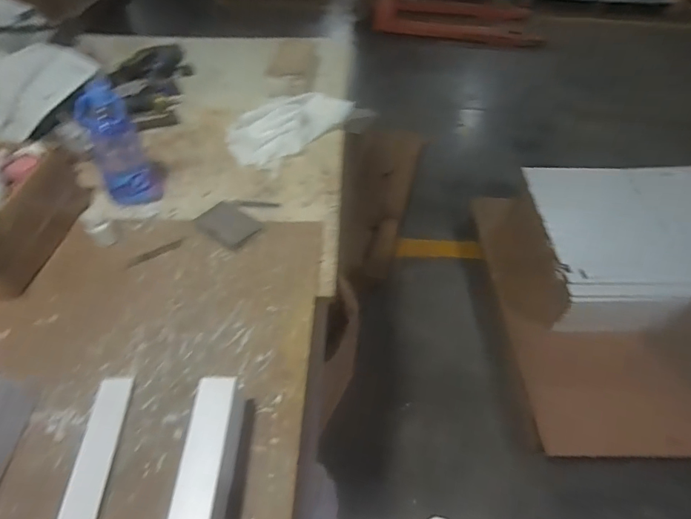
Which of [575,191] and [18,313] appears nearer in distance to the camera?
[18,313]

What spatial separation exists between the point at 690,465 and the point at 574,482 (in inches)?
14.10

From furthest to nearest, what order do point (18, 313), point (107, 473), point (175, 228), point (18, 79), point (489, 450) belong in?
point (489, 450) > point (18, 79) > point (175, 228) > point (18, 313) > point (107, 473)

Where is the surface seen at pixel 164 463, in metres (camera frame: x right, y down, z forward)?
(-0.217, 0.245, 0.516)

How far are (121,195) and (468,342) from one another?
1.25 meters

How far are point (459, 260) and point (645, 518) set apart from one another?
3.351 ft

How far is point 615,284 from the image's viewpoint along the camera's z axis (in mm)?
1455

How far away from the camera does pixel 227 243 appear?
0.75m

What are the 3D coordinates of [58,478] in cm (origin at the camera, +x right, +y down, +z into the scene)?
(-33.4, 25.5, 49.9)

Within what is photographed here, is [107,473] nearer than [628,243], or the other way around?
[107,473]

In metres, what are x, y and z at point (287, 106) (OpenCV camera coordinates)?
(-0.136, -0.358, 1.005)

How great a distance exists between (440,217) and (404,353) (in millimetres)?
861

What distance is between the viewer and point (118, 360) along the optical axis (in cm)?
61.0

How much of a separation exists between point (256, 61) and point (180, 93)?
1.114 ft

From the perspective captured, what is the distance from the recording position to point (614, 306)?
4.726 feet

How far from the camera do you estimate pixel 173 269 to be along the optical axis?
0.72m

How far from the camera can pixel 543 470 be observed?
53.34 inches

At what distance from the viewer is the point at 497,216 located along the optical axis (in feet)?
6.83

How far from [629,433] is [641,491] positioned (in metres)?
0.17

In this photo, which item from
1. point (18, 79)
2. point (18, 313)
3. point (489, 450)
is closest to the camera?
point (18, 313)

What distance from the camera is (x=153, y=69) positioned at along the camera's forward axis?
115.8 centimetres

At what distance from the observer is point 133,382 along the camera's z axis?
578 mm

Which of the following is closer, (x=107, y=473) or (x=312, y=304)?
(x=107, y=473)
